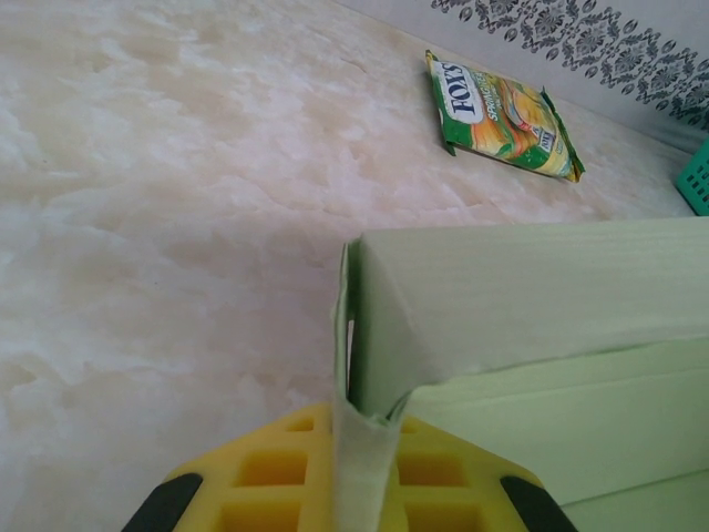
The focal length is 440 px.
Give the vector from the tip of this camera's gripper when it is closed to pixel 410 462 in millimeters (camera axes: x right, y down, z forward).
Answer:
(9, -3, -23)

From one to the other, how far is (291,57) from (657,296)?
14.50 inches

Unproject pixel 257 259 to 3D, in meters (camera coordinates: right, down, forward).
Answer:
(-0.049, -0.005, 0.237)

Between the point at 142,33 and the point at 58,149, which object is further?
the point at 142,33

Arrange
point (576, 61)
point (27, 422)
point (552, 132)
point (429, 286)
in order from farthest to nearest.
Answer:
point (576, 61)
point (552, 132)
point (27, 422)
point (429, 286)

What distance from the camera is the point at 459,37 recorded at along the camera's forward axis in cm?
49.0

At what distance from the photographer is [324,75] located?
369mm

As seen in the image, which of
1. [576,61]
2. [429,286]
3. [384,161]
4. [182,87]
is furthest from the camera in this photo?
[576,61]

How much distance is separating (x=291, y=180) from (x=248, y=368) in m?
0.132

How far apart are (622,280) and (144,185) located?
9.24 inches

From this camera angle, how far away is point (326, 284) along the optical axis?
24.5cm

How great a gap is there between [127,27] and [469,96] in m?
0.279

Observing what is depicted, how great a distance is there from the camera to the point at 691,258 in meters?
0.071

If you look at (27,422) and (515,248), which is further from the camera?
(27,422)

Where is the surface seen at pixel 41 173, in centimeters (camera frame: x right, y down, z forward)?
(-15.5, -4.9, 21.8)

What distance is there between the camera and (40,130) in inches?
9.17

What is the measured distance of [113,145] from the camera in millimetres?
245

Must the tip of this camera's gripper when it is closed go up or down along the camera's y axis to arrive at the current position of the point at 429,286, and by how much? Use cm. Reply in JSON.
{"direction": "up", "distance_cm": 3.2}

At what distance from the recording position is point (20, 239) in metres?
0.195

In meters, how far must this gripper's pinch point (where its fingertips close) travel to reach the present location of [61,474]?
0.125

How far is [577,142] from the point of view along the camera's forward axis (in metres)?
0.490

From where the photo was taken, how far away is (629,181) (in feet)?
1.581

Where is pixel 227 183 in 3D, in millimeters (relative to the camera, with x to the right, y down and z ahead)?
(-72, -52, 261)

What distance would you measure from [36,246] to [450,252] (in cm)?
20.2

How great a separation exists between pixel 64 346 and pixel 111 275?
0.126 ft

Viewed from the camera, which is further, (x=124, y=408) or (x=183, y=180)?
(x=183, y=180)

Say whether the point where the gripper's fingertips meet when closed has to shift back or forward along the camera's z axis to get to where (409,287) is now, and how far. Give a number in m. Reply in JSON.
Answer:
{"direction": "back", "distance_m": 0.031}
